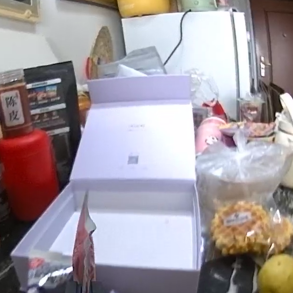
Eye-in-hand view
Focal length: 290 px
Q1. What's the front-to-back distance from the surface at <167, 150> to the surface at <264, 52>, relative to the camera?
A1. About 302.8 centimetres

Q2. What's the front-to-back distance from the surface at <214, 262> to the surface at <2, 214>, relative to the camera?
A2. About 7.0 centimetres

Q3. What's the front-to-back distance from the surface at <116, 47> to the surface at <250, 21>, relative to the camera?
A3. About 216.9 centimetres

